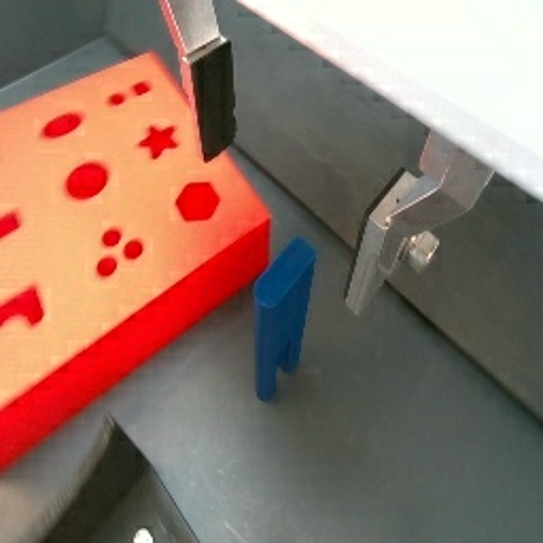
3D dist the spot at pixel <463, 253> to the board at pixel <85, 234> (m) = 0.287
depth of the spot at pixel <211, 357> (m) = 0.258
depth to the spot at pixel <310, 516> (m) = 0.211
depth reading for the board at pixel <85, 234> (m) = 0.246
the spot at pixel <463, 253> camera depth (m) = 0.253
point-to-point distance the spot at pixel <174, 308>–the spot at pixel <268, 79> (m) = 0.205
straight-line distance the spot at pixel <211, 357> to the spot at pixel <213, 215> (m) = 0.083
